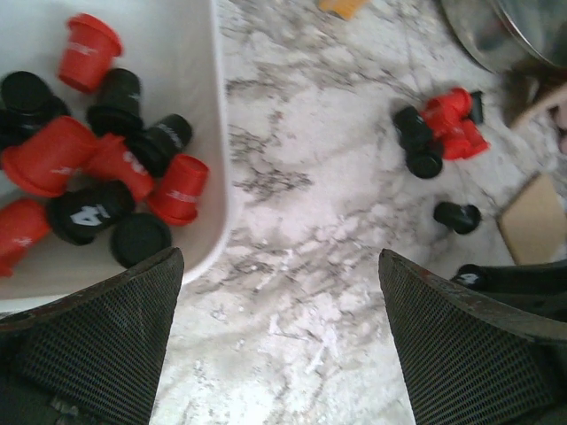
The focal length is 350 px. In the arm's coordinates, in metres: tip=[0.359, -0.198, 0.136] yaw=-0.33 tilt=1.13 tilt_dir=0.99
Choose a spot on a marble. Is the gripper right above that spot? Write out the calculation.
Marble: pixel (280, 340)
Going straight down, the gripper lands at: (220, 262)
Error right in the image ≈ 0.074 m
Error up in the image ≈ -0.060 m
Image right, in the arm's axes = (cos(yaw), sin(yaw)) = (cos(-0.33), sin(-0.33)) = (0.946, -0.324)
Image up, in the arm's axes = (-sin(yaw), cos(yaw)) = (0.324, 0.946)
Move = error right × image right + error up × image up = 0.074 × (0.946, -0.324) + (-0.060) × (0.324, 0.946) = (0.051, -0.081) m
Target = tip + move = (0.359, -0.198) + (0.051, -0.081) = (0.410, -0.279) m
Distance to move = √(0.051² + (-0.081)²) = 0.096 m
Lined up (within 0.02 m)? 0.096 ≥ 0.02, so no
